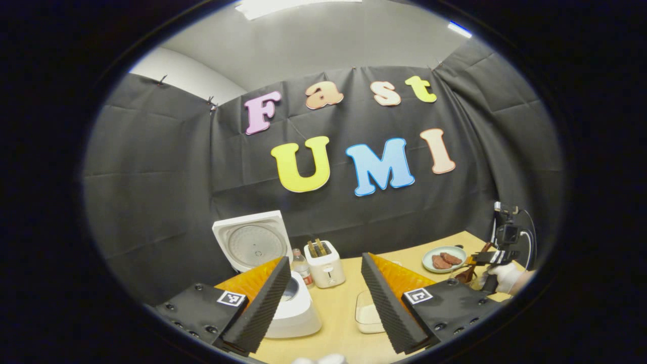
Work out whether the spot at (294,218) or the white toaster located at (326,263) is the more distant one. spot at (294,218)
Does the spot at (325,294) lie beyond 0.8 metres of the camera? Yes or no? No.
